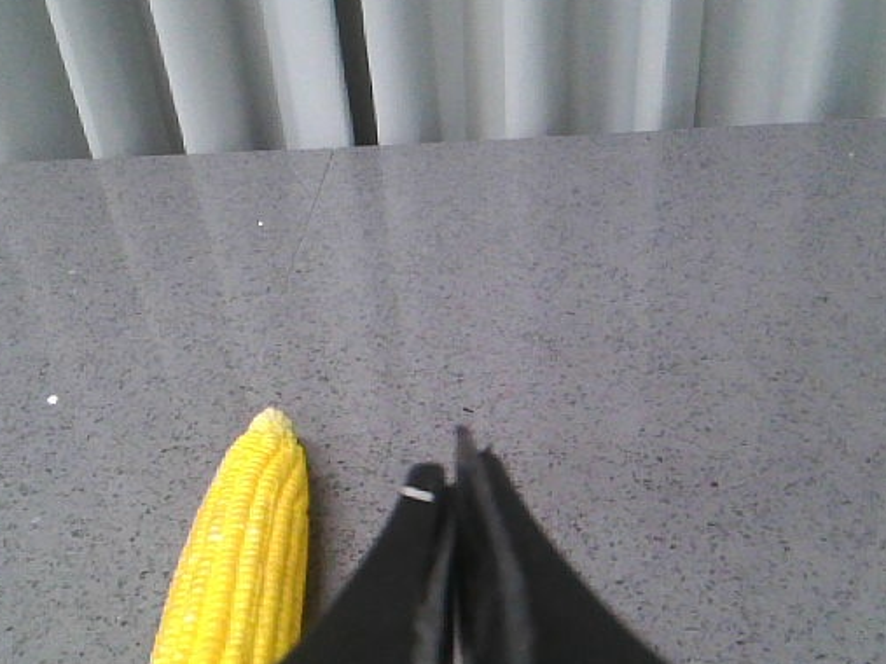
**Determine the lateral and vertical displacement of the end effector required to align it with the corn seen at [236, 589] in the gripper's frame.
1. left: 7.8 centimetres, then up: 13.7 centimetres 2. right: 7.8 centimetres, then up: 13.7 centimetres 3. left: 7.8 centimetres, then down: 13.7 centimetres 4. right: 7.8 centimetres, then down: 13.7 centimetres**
3. left: 7.8 centimetres, then down: 13.7 centimetres

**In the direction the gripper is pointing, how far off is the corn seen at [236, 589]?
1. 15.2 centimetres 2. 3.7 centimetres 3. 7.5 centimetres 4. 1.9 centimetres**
1. 15.2 centimetres

